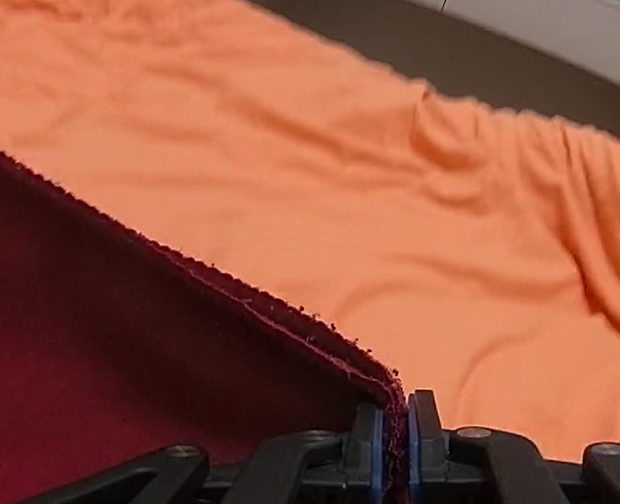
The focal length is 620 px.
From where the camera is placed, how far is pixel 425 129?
750 millimetres

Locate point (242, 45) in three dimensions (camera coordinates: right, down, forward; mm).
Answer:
(-119, -345, 1003)

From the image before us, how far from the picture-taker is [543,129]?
2.452 feet

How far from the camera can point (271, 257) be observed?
461mm

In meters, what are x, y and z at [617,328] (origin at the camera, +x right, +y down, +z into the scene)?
(0.309, 0.078, 0.572)

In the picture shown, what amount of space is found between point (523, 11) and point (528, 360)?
1313 millimetres

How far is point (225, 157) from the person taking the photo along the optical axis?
640 mm

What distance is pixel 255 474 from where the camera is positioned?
0.082 metres

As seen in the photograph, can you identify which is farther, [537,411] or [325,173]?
[325,173]

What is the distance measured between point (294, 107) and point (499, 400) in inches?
21.17

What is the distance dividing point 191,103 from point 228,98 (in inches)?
2.18

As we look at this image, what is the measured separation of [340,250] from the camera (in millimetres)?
501

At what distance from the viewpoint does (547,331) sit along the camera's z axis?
19.60 inches

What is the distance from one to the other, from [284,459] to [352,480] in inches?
0.43

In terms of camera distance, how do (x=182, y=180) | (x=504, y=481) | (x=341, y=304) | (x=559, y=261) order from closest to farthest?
1. (x=504, y=481)
2. (x=341, y=304)
3. (x=182, y=180)
4. (x=559, y=261)

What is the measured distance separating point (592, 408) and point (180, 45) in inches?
34.52

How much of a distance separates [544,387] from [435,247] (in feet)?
0.644

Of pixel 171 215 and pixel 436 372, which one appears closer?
pixel 436 372

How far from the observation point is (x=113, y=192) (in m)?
0.479

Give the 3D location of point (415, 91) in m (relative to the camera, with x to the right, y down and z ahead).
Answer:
(0.139, -0.218, 0.814)

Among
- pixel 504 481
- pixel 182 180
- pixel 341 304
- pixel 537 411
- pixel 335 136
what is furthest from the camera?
pixel 335 136

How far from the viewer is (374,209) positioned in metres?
0.616

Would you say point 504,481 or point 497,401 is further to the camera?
point 497,401
